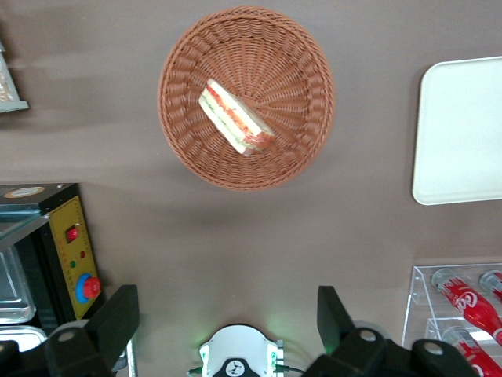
Input: What distance is the woven basket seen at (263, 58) from the robot's fingertips, in centimetres? Format: JSON
Output: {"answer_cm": 44.9}
